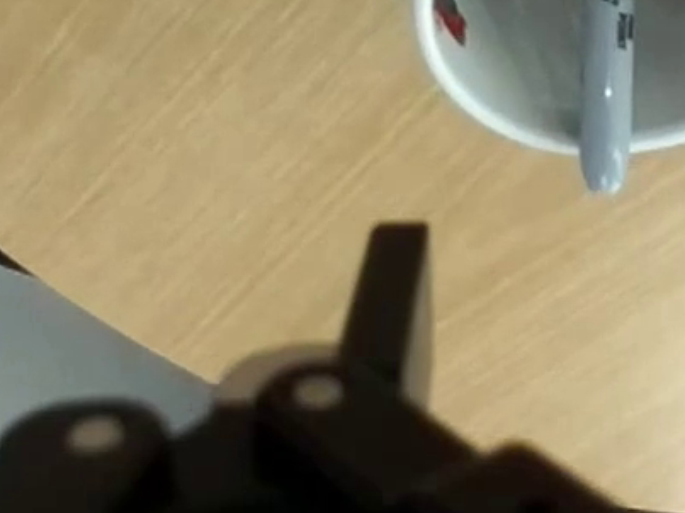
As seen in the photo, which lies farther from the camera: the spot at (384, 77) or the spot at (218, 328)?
The spot at (218, 328)
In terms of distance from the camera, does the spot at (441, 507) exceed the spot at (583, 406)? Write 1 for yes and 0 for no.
0
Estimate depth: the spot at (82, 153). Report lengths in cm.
42.9 centimetres
